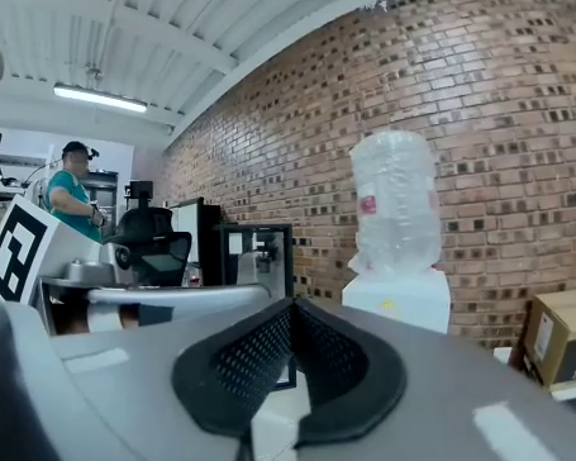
How much distance separates the camera from the dispenser located at (398, 294)? -> Roughly 438 millimeters.
Is the spot at pixel (261, 246) more distant from the camera than 600 millimeters? (Y/N) -> Y.
What's the depth of the spot at pixel (381, 251) in this frame? -> Roughly 506 millimeters.
For this image, determine the depth of the spot at pixel (460, 98). -> Roughly 523 millimeters.
What is the distance between the camera and the spot at pixel (294, 51)? -> Roughly 1048 millimeters.
I need to know: is the spot at pixel (141, 114) over 1000 millimeters from the camera? (Y/N) -> Y.
